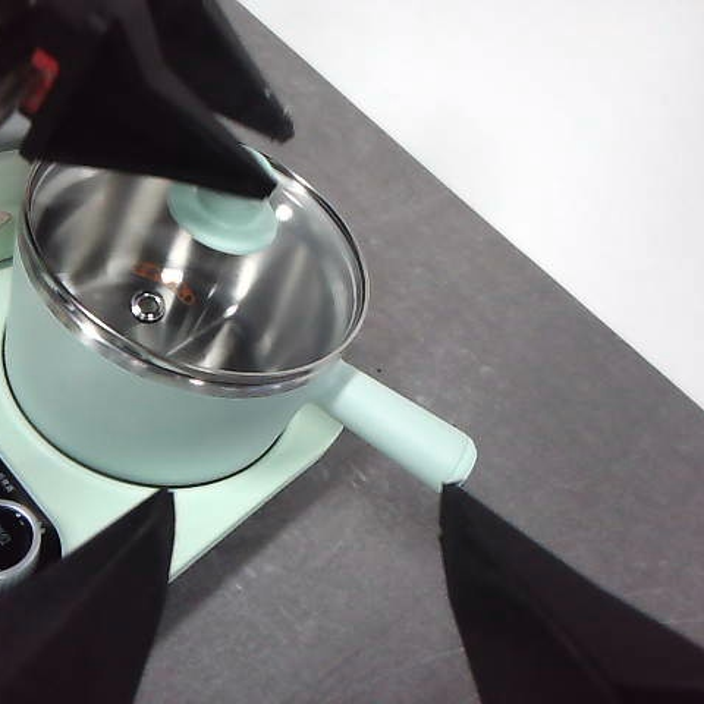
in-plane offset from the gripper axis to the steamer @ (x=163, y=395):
6 cm to the left / 4 cm down
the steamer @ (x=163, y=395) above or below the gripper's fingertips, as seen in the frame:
above
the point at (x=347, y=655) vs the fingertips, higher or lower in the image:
lower
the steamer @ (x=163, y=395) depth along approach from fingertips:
13 cm
